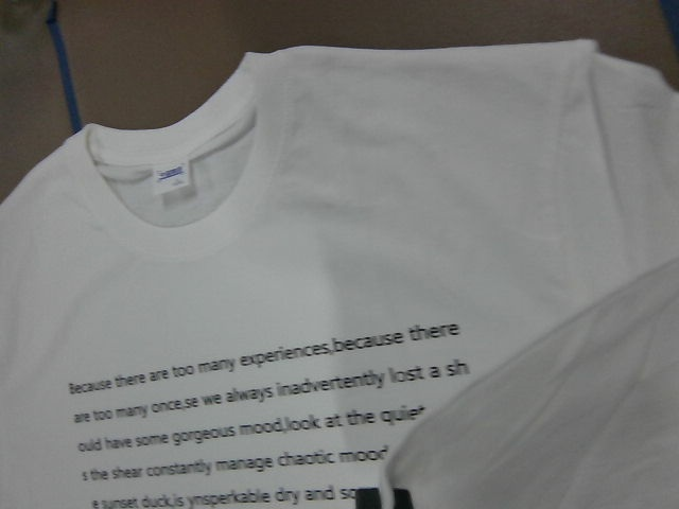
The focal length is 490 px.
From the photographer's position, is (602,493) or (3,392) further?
(3,392)

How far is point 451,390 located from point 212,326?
167mm

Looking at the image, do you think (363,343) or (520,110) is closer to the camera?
(520,110)

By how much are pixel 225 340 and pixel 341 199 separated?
0.127 meters

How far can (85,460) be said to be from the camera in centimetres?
38.3

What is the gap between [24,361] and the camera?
40.7 centimetres

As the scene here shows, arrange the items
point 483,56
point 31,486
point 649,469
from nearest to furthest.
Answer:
point 649,469 < point 483,56 < point 31,486

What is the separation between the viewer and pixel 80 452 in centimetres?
38.5

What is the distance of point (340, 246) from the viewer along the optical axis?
30.7 cm

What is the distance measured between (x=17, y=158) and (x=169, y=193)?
16.2cm

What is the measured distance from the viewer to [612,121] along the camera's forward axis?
0.253m

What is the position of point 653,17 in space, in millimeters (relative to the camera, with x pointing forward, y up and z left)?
(248, 120, -159)

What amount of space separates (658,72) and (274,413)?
0.294m

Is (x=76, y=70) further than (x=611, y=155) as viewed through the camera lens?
Yes

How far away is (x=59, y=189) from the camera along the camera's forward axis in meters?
0.392

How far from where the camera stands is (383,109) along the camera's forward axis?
0.977ft

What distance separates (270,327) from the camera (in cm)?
32.5

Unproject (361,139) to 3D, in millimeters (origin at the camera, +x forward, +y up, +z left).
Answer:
(303, 70, -13)

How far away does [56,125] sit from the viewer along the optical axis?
0.395 metres

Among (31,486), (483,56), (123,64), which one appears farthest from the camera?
(31,486)

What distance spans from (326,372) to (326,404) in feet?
0.066

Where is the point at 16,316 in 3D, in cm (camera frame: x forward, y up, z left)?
(41.1, -5.3, 27.2)

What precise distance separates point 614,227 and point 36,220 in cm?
41.9
